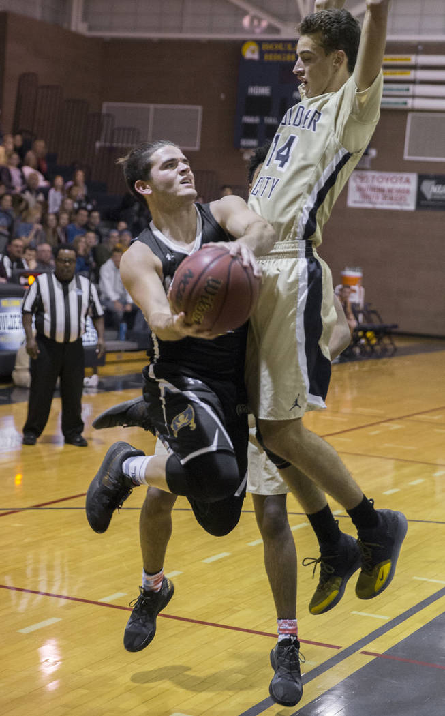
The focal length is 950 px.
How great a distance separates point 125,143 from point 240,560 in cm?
1696

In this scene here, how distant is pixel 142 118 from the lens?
21.5m

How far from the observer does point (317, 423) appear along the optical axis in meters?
9.48

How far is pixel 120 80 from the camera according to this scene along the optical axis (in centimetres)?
2155

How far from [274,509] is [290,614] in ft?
1.27

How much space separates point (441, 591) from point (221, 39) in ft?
57.9

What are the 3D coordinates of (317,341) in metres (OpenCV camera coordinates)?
(0.33, -0.06, 3.37)

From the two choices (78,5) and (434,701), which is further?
(78,5)

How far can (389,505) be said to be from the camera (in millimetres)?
6383

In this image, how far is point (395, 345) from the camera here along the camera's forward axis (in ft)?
59.9

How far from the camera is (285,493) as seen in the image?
3.67 meters

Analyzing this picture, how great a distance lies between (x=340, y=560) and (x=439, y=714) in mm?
638

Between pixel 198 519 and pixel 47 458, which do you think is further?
pixel 47 458

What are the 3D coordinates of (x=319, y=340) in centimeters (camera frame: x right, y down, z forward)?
(35, -6, 341)

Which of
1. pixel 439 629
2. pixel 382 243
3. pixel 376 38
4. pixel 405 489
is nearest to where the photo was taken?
pixel 376 38

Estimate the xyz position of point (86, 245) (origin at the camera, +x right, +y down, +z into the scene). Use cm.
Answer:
(-194, -160, 1361)

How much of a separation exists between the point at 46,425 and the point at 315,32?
6.10 metres

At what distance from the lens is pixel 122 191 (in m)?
20.0

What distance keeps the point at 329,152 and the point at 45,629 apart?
7.61 feet

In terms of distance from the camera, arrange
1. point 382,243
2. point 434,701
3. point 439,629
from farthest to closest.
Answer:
point 382,243, point 439,629, point 434,701

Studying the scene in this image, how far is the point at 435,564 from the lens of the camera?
17.2 feet

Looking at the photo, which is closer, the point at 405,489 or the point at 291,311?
the point at 291,311

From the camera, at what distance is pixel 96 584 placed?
4707 millimetres
